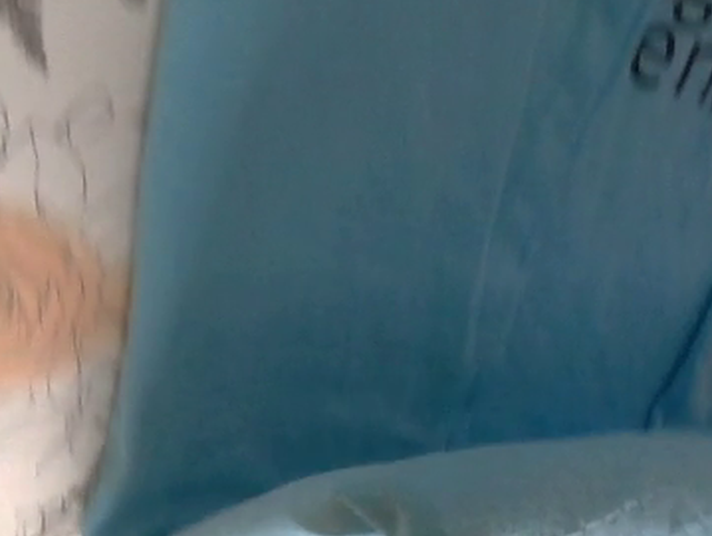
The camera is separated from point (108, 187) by 15.1 centimetres.
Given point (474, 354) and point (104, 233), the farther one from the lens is point (474, 354).
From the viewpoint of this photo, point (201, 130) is 15.2 centimetres away.
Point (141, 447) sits 17.5 centimetres from the camera.
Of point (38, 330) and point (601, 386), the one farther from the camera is point (601, 386).
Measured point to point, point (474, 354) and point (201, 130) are 9.6 centimetres apart.
